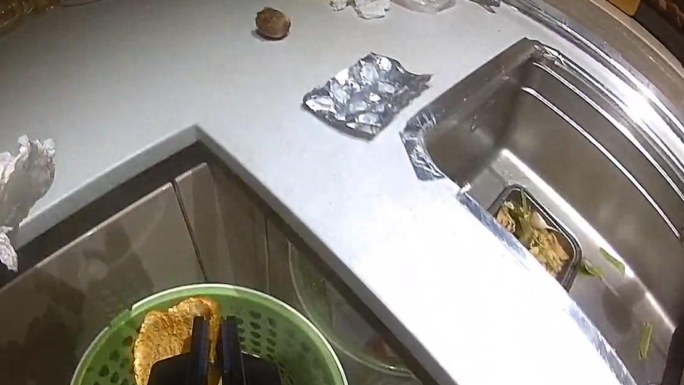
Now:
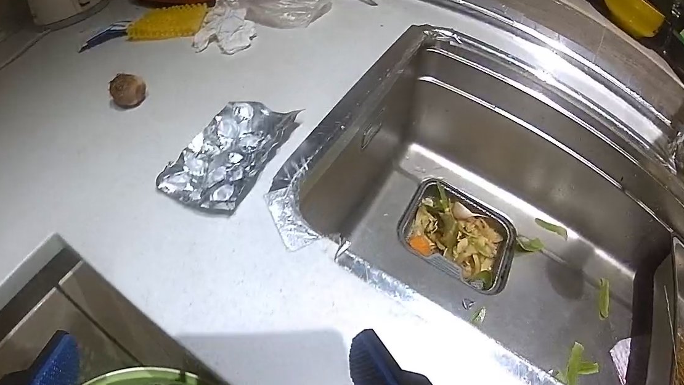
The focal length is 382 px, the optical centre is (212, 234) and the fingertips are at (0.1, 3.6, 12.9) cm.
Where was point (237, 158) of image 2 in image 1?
[376, 98]
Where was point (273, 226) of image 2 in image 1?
[406, 158]
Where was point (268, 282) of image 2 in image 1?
[400, 200]
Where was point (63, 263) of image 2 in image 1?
[189, 157]
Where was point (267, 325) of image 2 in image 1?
[397, 234]
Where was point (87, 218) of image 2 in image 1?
[230, 117]
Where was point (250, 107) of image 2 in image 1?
[388, 61]
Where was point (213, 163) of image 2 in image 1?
[354, 97]
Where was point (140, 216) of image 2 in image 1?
[284, 124]
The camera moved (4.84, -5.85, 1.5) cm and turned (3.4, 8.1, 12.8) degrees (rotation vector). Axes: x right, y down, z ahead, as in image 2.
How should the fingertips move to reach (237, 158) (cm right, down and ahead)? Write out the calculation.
Same point in image 1: (376, 98)
Lens distortion: too large to triangulate
Depth by eye ≈ 28.1 cm
Right of the camera = (x - centre x) · depth / focal length = (237 - 212) · 28.1 / 382 = 1.8 cm
Down from the camera = (y - centre y) · depth / focal length = (158 - 234) · 28.1 / 382 = -5.6 cm
From the fingertips = (right, down, depth) - fingertips = (1.8, -5.6, 28.1) - (0.1, 3.6, 12.9) = (1.7, -9.2, 15.2) cm
Between the fingers? no
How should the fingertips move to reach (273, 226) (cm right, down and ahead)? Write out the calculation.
Same point in image 1: (406, 158)
Lens distortion: too large to triangulate
Depth by eye ≈ 24.4 cm
Right of the camera = (x - centre x) · depth / focal length = (273 - 212) · 24.4 / 382 = 3.9 cm
Down from the camera = (y - centre y) · depth / focal length = (226 - 234) · 24.4 / 382 = -0.5 cm
From the fingertips = (right, down, depth) - fingertips = (3.9, -0.5, 24.4) - (0.1, 3.6, 12.9) = (3.8, -4.1, 11.5) cm
Between the fingers? no
